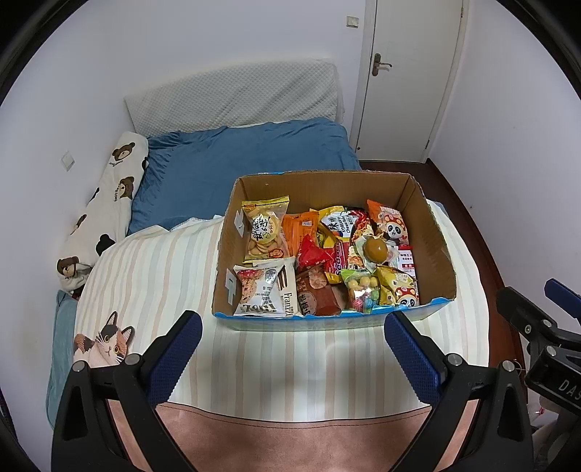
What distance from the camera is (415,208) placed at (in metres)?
0.35

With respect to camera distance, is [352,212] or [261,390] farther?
[352,212]

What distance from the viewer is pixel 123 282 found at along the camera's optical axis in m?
0.38

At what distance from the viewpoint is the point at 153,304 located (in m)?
0.37

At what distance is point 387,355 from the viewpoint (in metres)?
0.31

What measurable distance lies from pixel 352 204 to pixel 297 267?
179mm

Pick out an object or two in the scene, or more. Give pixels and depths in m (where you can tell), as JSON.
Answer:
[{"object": "striped bed", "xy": [276, 363]}, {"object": "cardboard box", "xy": [432, 232], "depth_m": 0.307}, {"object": "snacks", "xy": [323, 257], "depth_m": 0.368}]

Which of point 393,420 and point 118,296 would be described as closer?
point 393,420

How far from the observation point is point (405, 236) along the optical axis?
0.37 metres

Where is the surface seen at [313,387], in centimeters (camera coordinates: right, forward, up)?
(3.1, 29.2, -21.1)

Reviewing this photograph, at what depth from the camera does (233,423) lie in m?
0.27

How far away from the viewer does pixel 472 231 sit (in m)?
1.34

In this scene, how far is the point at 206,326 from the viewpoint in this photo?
353 mm

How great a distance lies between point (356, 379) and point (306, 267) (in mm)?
204

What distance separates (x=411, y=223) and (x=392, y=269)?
109 mm

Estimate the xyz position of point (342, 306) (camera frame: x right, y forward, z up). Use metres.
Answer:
(0.083, 0.354, -0.093)

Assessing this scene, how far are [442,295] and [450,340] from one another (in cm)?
15.4
